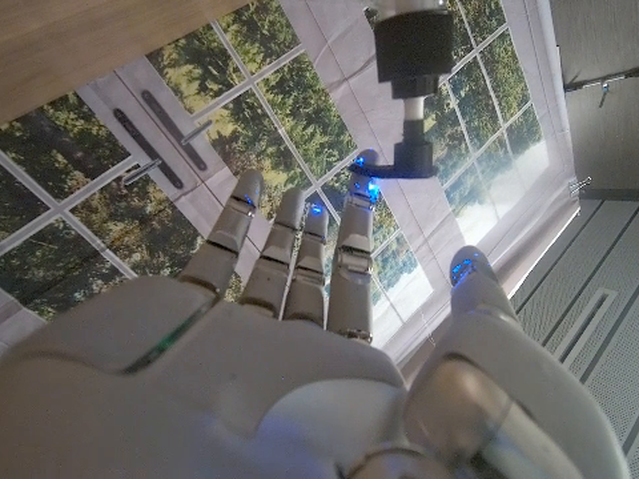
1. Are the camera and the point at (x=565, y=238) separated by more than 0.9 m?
Yes.
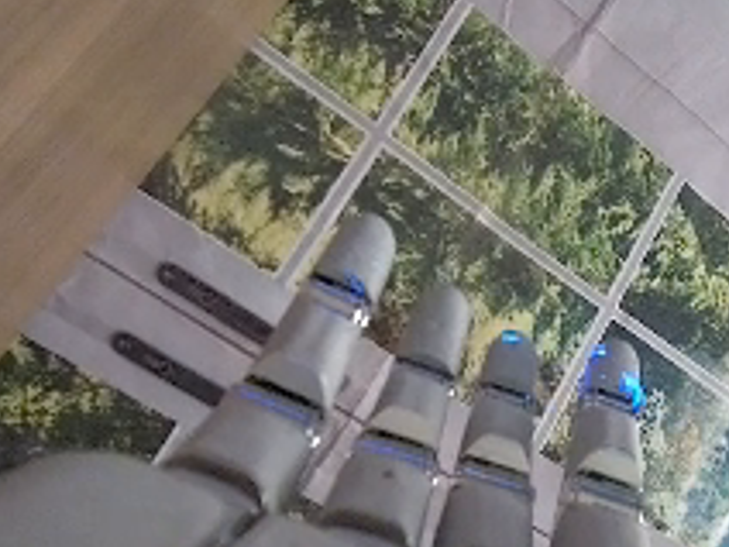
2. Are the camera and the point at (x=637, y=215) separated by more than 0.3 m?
Yes.
